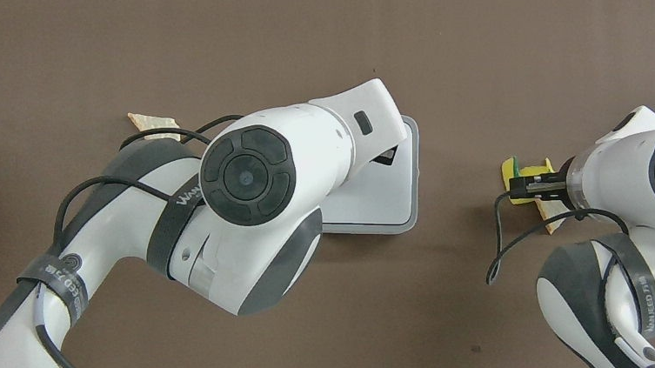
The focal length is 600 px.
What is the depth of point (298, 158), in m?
0.424
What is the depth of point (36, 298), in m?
0.411
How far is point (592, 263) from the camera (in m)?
0.525
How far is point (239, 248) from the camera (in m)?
0.450
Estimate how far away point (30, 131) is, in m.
0.885
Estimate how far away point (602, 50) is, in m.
0.910
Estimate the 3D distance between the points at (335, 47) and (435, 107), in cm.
17.8
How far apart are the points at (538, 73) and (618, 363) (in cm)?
52.5
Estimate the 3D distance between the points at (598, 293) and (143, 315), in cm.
62.7
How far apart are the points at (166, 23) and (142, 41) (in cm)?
4.6
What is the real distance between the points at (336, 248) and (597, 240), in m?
0.411
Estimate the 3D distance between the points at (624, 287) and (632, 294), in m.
0.010
